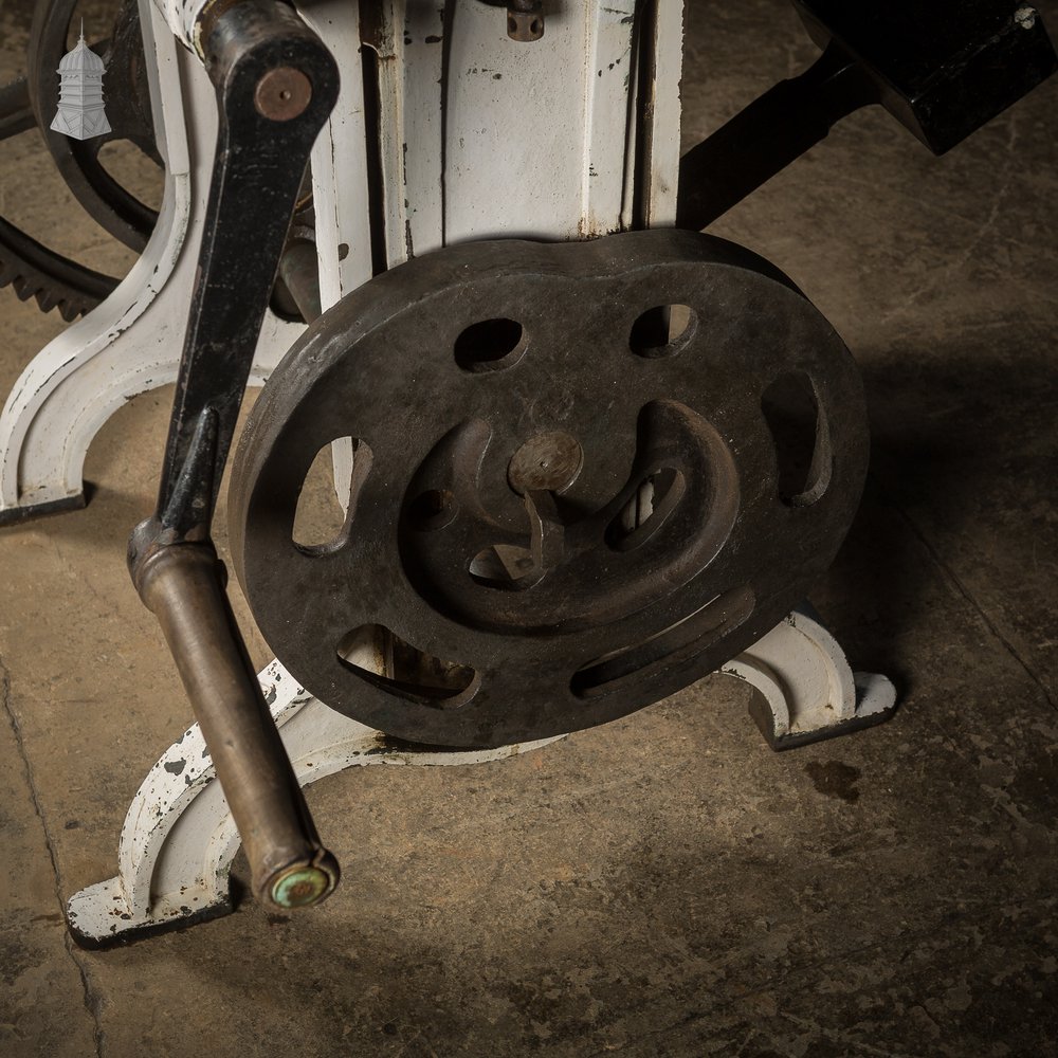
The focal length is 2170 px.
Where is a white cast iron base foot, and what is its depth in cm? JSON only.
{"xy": [327, 744], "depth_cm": 124.1}
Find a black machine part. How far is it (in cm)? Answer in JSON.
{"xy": [546, 485], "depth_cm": 112.4}
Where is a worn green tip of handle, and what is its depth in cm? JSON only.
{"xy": [303, 887], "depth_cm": 92.2}
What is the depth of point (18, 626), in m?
1.475
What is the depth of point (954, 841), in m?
1.341
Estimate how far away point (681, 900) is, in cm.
130.9
